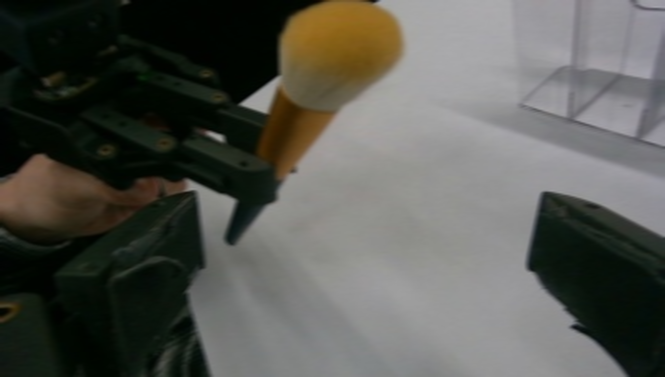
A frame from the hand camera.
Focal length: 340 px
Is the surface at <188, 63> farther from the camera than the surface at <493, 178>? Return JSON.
{"estimate": false}
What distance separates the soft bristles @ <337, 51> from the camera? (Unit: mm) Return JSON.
{"estimate_mm": 92}
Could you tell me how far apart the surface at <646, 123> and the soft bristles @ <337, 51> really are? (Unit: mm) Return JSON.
{"estimate_mm": 217}
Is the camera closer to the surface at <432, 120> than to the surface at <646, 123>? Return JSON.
{"estimate": false}
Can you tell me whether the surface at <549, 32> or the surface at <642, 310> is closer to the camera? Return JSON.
{"estimate": "surface at <642, 310>"}
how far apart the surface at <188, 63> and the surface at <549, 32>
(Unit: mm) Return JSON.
{"estimate_mm": 217}
